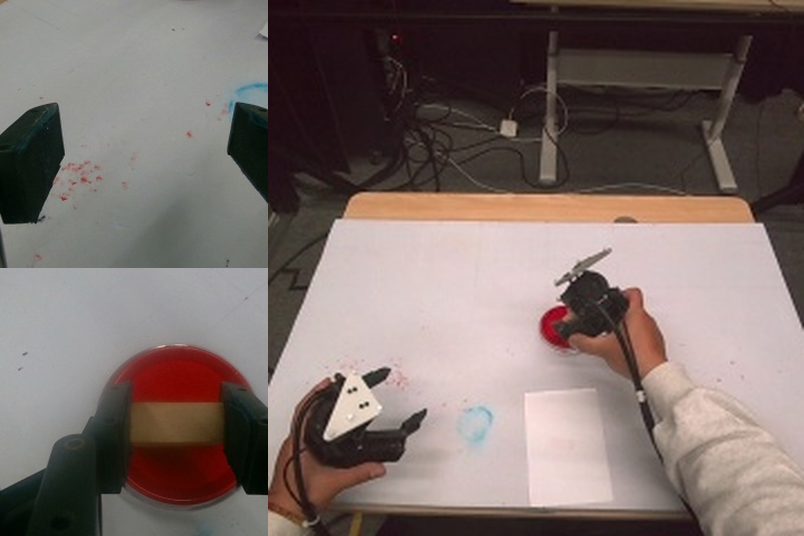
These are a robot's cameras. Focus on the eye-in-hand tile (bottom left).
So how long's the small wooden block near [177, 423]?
3.1 cm
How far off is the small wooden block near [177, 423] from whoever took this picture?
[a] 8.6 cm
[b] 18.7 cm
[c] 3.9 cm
a
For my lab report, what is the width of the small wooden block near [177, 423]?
1.5 cm
